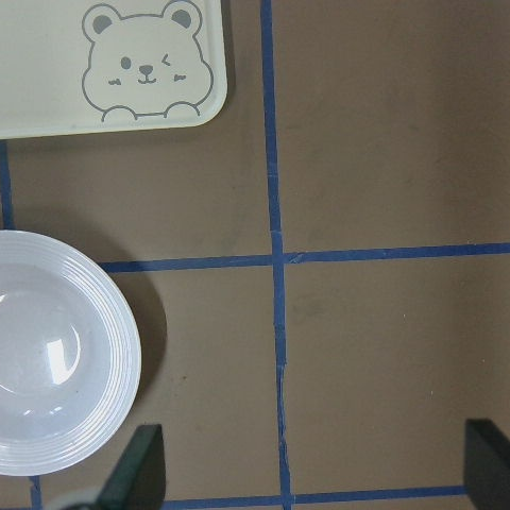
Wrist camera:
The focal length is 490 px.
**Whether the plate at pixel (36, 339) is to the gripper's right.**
no

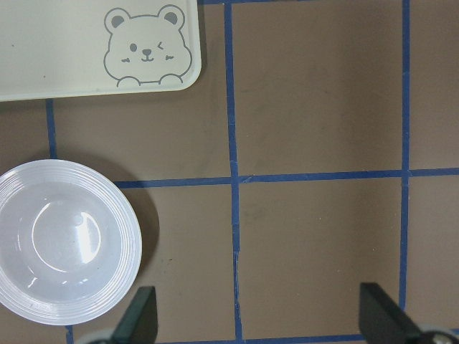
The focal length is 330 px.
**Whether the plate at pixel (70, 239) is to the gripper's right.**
no

